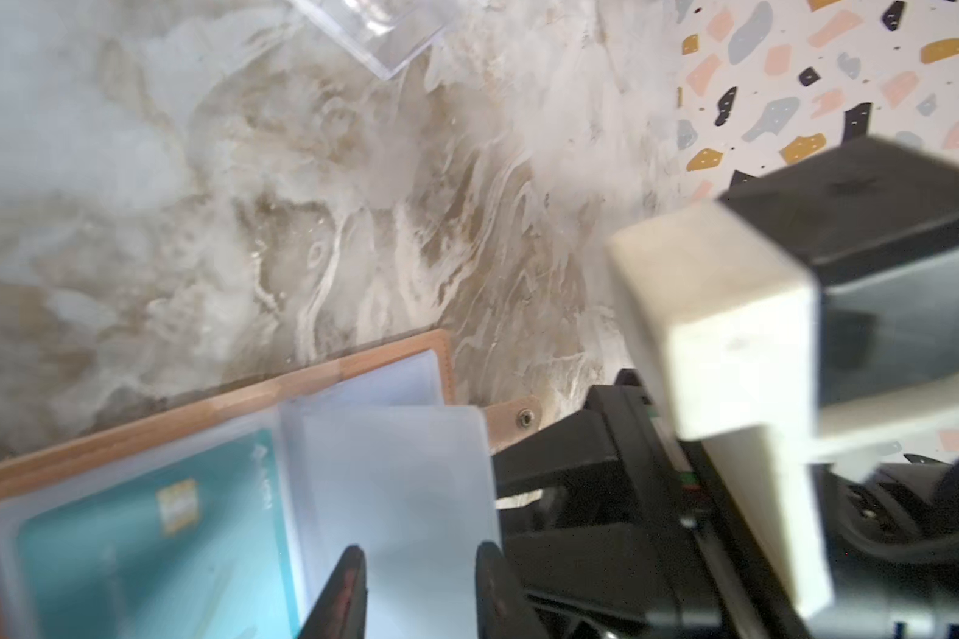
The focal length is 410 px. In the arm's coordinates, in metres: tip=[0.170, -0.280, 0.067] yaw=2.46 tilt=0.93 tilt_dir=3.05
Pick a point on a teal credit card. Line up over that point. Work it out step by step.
Teal credit card: pixel (154, 569)
Going straight down, the gripper lands at: (304, 519)
Error right in the picture ≈ -0.040 m
Error up in the picture ≈ 0.001 m
Picture right, in the arm's axes = (cos(yaw), sin(yaw)) = (cos(2.46), sin(2.46)) = (-0.777, 0.630)
Picture up, in the arm's axes = (-sin(yaw), cos(yaw)) = (-0.630, -0.777)
Move = error right × picture right + error up × picture up = -0.040 × (-0.777, 0.630) + 0.001 × (-0.630, -0.777) = (0.030, -0.026) m
Target = tip + move = (0.170, -0.280) + (0.030, -0.026) = (0.200, -0.306) m
Distance to move = √(0.030² + (-0.026)²) = 0.040 m
Lined up already (within 0.02 m)? 0.040 ≥ 0.02, so no
